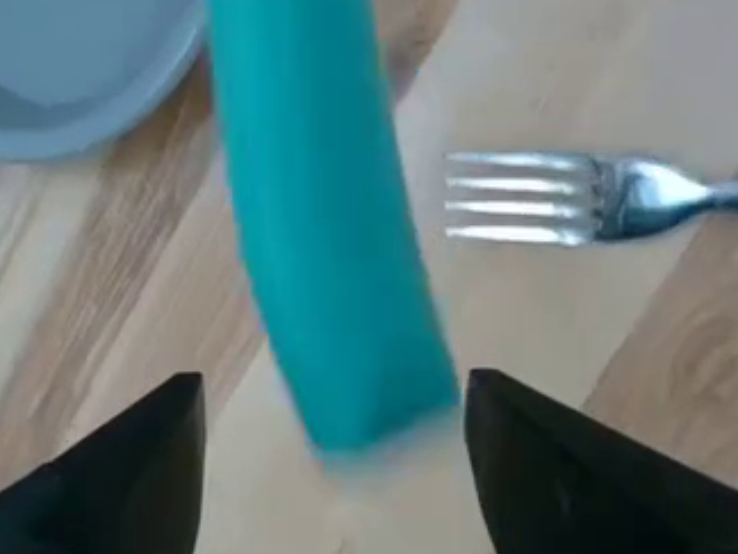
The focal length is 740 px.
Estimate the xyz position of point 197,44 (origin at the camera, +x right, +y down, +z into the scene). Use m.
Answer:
(-0.051, -0.069, 0.213)

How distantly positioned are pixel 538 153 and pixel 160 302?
0.126m

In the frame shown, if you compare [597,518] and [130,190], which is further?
[130,190]

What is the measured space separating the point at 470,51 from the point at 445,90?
0.013 m

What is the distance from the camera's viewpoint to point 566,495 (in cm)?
8.0

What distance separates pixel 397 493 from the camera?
22.7 centimetres

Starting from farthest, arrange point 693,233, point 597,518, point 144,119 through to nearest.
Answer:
point 144,119, point 693,233, point 597,518

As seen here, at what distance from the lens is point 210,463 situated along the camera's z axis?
0.774 feet

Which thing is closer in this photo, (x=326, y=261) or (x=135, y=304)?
(x=326, y=261)

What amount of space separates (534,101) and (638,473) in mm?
158

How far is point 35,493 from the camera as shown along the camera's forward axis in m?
0.065

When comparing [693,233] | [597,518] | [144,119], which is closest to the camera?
[597,518]

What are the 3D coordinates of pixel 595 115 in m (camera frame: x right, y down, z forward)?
(0.062, -0.045, 0.215)

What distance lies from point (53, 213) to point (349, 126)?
0.644 feet

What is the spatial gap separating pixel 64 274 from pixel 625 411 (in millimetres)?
181

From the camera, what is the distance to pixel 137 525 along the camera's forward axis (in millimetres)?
69

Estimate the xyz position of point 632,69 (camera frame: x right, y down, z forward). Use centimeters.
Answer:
(7.2, -5.7, 21.3)

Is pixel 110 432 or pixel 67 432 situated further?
pixel 67 432

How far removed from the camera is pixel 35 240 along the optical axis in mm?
244

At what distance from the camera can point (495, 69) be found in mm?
219

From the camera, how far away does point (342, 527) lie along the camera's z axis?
229 millimetres

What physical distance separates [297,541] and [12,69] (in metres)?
0.184

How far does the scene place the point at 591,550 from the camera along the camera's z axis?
76 mm
